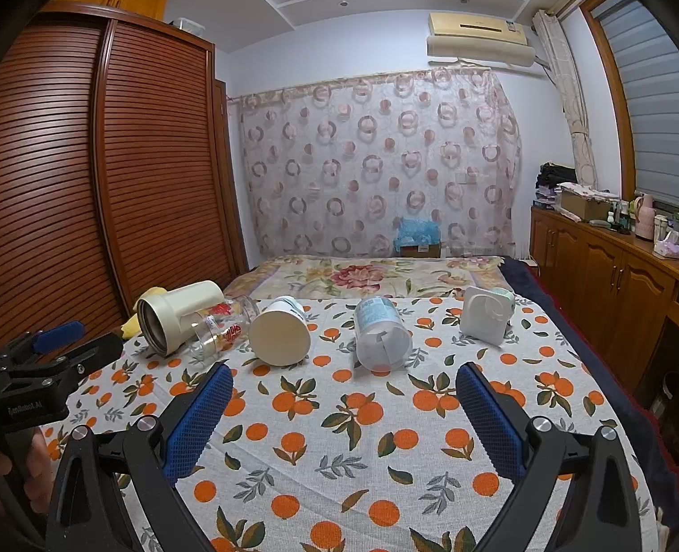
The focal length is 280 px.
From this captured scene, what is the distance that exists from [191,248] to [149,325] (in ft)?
2.959

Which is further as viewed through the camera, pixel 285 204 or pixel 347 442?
pixel 285 204

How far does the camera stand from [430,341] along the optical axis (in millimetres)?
319

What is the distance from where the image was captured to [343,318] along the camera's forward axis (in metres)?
0.401

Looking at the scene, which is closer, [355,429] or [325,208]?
[355,429]

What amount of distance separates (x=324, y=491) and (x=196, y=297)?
0.329m

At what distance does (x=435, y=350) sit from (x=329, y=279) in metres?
1.052

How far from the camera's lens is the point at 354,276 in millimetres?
1337

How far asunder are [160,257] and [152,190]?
0.915 ft

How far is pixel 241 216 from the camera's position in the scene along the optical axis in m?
2.402

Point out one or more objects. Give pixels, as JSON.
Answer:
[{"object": "clear plastic cup", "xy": [381, 334]}]

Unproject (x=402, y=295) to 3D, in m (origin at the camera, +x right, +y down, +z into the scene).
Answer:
(0.252, 0.077, 1.084)

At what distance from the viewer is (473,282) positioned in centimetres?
112.8

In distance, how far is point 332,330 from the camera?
0.373 metres

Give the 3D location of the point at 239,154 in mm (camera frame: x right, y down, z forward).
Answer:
(-898, -1102, 2204)

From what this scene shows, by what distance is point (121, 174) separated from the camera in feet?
2.370

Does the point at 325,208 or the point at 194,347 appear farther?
the point at 325,208

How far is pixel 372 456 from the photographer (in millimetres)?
181
